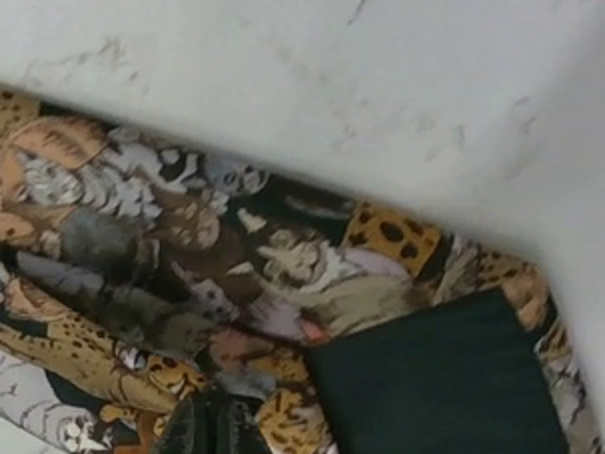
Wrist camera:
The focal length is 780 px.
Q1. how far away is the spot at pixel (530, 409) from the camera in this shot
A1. about 17.2 cm

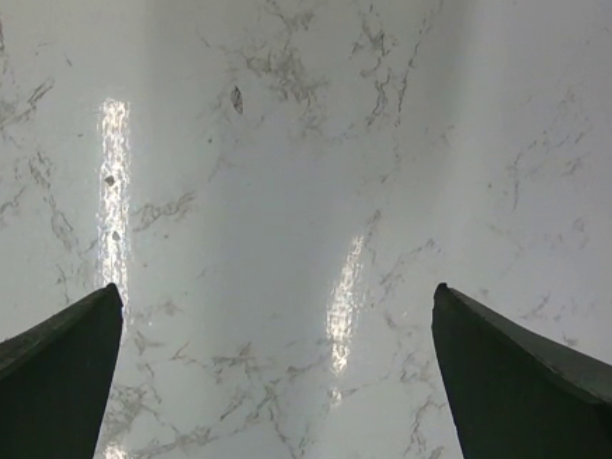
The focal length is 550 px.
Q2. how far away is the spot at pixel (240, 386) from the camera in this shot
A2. about 31.5 cm

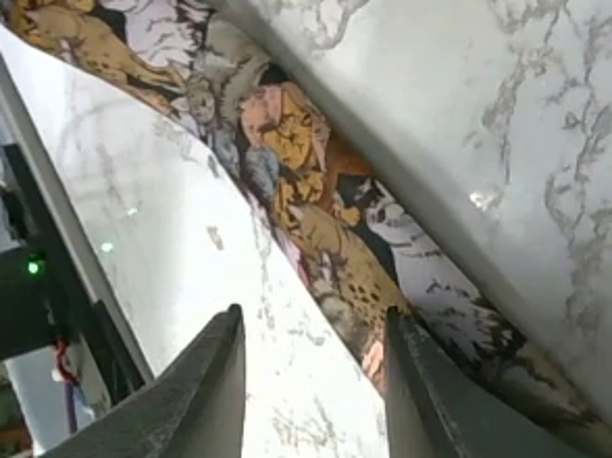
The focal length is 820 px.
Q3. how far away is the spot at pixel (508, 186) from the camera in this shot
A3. about 12.7 cm

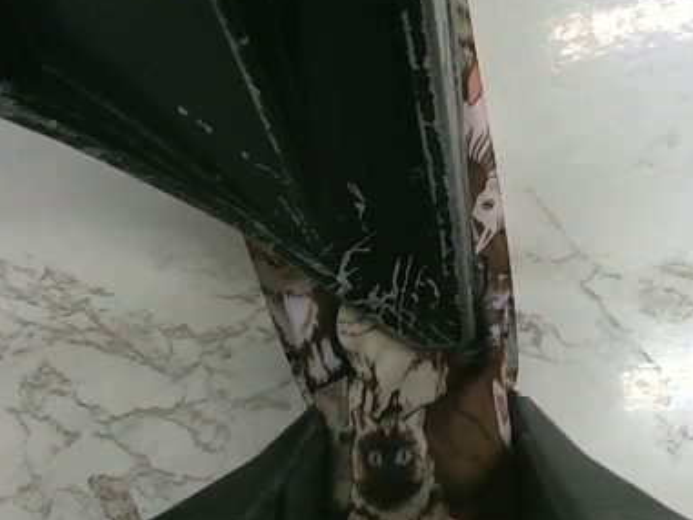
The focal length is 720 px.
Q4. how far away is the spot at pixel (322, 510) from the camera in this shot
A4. about 11.4 cm

